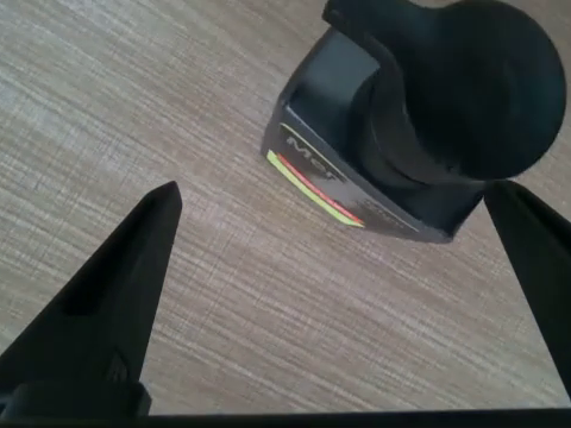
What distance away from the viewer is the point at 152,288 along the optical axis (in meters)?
0.10

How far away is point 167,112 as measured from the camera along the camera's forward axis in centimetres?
19.8

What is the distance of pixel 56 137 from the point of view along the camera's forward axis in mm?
191

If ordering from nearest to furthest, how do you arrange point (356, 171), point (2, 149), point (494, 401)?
point (356, 171), point (2, 149), point (494, 401)

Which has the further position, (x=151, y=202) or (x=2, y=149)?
(x=2, y=149)

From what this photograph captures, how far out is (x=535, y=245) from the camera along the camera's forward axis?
0.09 metres

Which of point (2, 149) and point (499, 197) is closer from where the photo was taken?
point (499, 197)

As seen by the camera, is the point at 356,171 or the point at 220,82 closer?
the point at 356,171

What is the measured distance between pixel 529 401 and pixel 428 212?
0.660 ft

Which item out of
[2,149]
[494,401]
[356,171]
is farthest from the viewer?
[494,401]

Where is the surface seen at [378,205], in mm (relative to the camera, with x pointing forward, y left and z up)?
(113, -27, 3)

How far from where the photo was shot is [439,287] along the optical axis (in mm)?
219

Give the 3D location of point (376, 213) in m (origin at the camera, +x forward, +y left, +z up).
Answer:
(0.122, -0.029, 0.000)

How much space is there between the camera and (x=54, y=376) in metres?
0.07

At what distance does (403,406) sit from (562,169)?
0.17m

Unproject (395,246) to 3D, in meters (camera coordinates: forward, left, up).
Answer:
(0.214, -0.061, -0.018)

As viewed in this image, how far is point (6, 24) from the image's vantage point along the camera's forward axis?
7.40 inches

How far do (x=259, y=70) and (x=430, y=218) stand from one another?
13.7cm

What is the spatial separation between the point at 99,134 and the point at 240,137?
0.07 meters

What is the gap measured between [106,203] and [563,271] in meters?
0.19

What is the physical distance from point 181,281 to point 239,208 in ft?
0.15

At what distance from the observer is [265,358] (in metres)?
0.21

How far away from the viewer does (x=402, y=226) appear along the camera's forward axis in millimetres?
115
